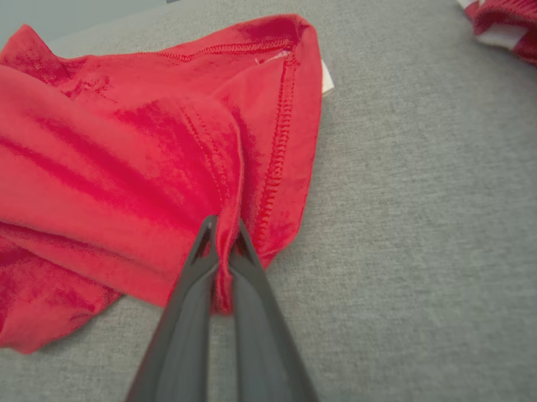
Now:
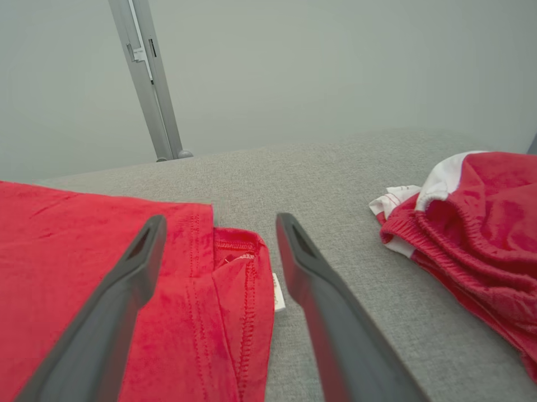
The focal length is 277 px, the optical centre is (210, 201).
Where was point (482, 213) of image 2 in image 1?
out of view
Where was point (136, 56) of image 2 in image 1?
out of view
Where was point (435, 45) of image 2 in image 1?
out of view
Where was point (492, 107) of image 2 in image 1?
out of view
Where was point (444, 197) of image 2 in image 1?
out of view
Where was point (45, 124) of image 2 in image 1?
out of view
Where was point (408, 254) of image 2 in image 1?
[511, 44]
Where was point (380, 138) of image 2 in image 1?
out of view
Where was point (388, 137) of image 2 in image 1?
out of view
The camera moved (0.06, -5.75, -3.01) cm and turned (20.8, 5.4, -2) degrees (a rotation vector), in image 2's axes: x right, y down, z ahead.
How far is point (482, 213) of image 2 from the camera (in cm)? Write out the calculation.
In image 1: out of view, so can't triangulate
Depth ≈ 17.2 cm
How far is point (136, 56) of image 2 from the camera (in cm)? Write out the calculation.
In image 1: out of view, so can't triangulate
Depth ≈ 58.4 cm
